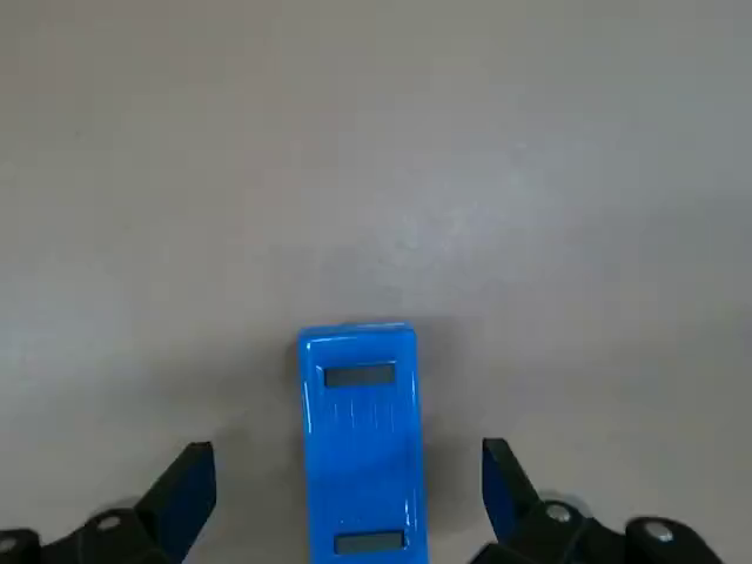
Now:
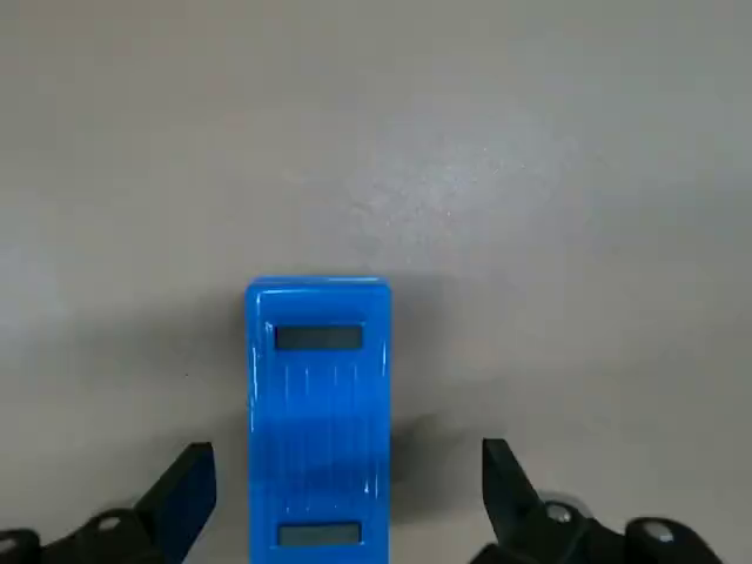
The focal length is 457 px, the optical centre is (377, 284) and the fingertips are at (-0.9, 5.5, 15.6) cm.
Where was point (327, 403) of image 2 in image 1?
[369, 430]
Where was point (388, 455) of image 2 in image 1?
[421, 472]
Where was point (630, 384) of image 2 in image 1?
[627, 392]
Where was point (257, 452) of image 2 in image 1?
[314, 474]
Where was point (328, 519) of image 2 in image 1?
[376, 529]
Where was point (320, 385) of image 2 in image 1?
[362, 415]
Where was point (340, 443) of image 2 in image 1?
[380, 463]
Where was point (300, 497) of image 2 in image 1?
[351, 511]
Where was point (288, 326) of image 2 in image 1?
[334, 367]
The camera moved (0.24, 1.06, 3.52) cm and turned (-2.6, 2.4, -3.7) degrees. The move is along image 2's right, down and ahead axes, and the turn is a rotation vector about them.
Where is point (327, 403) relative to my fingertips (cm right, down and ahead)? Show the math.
In image 1: (369, 430)
Lens distortion: small
Without the rotation = (369, 430) rotated by (2.6, -2.4, 3.7) degrees = (341, 406)
Shift in x = 341 - 327 = 14 px
Pixels from centre = 341 - 377 = -36 px
Depth = (focal length · move right - pixels from centre · move ahead) / shift = (457 · 0.24 - (-36) · 3.52) / 14 = (109.68 - (-126.72)) / 14 = 236.4 / 14 = 16.9 cm
Right of the camera = (x - centre x) · depth / focal length = (327 - 377) · 16.9 / 457 = -1.8 cm
Down from the camera = (y - centre y) · depth / focal length = (403 - 284) · 16.9 / 457 = 4.4 cm
Offset = (right, down, depth) - fingertips = (-1.8, 4.4, 16.9) - (-0.9, 5.5, 15.6) = (-0.9, -1.1, 1.3) cm
Between the fingers? maybe
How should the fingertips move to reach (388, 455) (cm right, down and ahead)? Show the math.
In image 1: (421, 472)
Lens distortion: small
Without the rotation = (421, 472) rotated by (2.6, -2.4, 3.7) degrees = (390, 450)
Shift in y = 450 - 455 = -5 px, too small to triangulate
Depth by eye ≈ 16.4 cm
Right of the camera = (x - centre x) · depth / focal length = (388 - 377) · 16.4 / 457 = 0.4 cm
Down from the camera = (y - centre y) · depth / focal length = (455 - 284) · 16.4 / 457 = 6.1 cm
Offset = (right, down, depth) - fingertips = (0.4, 6.1, 16.4) - (-0.9, 5.5, 15.6) = (1.3, 0.6, 0.8) cm
Between the fingers? maybe
